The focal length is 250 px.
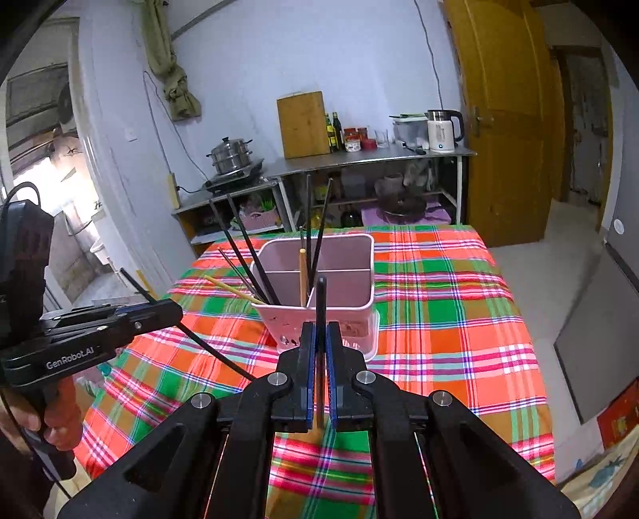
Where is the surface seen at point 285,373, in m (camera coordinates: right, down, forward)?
(-0.011, 0.037, 0.080)

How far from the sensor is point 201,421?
0.057m

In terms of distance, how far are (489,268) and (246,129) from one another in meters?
1.727

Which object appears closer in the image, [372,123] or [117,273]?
[372,123]

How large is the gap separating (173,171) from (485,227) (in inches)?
84.75

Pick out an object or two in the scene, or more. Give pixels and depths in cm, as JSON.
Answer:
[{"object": "holder", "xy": [346, 319], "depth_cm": 27.0}]

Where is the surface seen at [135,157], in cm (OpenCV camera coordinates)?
(-106.2, -64.6, 103.2)

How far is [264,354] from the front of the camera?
1.169 ft

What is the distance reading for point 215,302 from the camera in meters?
0.476

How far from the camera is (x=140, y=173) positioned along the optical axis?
1.084 m

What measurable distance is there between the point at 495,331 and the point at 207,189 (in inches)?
60.58

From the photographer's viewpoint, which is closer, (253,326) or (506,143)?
(253,326)

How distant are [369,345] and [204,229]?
5.228 feet

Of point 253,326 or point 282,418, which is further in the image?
point 253,326

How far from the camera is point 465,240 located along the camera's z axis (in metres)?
0.485

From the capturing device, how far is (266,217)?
1.403m

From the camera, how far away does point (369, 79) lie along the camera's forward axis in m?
1.242

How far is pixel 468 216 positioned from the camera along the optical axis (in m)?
1.367
